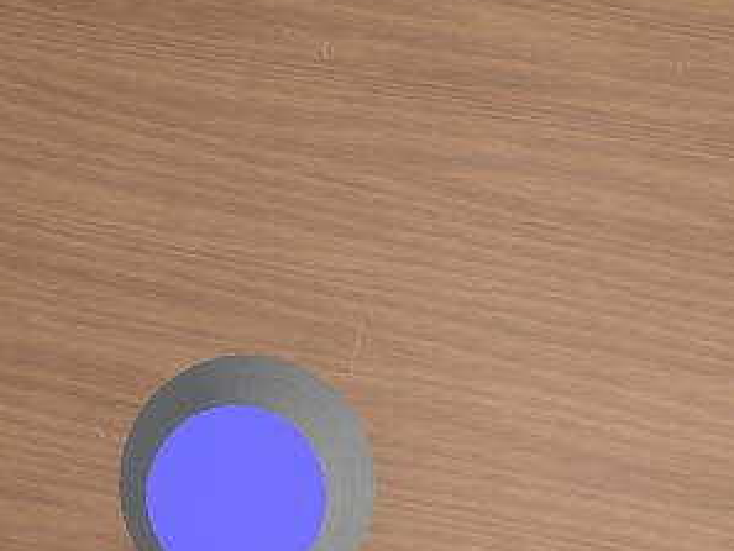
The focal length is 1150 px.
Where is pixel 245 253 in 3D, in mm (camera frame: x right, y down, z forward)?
(-35, -7, 334)

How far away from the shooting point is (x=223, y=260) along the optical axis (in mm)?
333

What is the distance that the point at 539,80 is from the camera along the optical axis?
0.346m

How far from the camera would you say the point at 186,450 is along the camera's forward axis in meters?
0.189

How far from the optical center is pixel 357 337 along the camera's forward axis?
333 millimetres

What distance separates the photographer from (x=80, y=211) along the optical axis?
0.332 meters

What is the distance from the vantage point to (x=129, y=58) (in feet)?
1.112

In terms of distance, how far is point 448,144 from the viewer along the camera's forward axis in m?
0.342

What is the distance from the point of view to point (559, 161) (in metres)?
0.343

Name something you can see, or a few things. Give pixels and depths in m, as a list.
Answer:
- bottle (248, 483): 0.189 m
